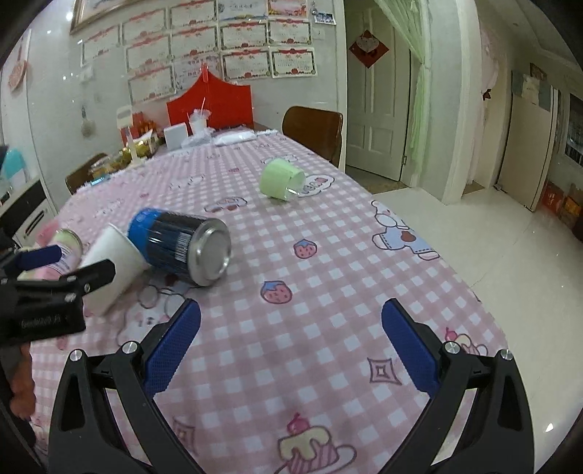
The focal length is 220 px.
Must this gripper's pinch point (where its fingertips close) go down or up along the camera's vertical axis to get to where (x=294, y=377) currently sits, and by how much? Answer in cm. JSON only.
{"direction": "down", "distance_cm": 6.5}

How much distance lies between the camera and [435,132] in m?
1.548

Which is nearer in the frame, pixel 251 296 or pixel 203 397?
pixel 203 397

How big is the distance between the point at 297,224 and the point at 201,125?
72.9cm

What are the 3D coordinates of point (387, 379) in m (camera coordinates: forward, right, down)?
(0.130, 0.071, 0.105)

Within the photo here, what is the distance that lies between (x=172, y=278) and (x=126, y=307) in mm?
66

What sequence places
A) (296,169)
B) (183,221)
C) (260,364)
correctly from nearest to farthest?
(260,364)
(183,221)
(296,169)

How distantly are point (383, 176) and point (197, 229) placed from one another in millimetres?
2360

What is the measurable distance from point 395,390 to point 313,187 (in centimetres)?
32.2

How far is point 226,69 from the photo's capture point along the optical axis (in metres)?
0.947

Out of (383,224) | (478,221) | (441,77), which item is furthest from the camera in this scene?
(478,221)

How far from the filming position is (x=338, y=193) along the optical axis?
35.1 centimetres

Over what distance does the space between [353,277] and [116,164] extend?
0.970 m

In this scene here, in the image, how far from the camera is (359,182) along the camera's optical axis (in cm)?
210.5

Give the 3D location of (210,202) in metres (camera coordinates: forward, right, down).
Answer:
(0.354, -0.132, -0.057)

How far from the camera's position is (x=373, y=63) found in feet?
5.131

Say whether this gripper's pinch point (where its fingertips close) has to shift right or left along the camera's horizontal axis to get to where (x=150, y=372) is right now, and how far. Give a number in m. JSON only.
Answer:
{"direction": "left", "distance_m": 0.051}

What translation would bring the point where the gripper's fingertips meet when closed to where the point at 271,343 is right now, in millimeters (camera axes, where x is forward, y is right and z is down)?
(35, -17, 47)

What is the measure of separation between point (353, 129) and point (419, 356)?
8.129ft

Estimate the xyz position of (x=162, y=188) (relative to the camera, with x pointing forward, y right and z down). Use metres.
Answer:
(0.431, -0.283, -0.107)

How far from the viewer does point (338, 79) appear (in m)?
1.177

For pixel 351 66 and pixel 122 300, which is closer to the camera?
pixel 122 300

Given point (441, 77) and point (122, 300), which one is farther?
point (441, 77)

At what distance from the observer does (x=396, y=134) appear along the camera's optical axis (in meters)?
1.840

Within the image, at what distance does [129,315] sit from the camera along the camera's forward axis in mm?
181

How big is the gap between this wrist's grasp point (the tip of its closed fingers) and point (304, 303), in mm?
69

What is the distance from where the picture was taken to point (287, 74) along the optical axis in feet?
3.514
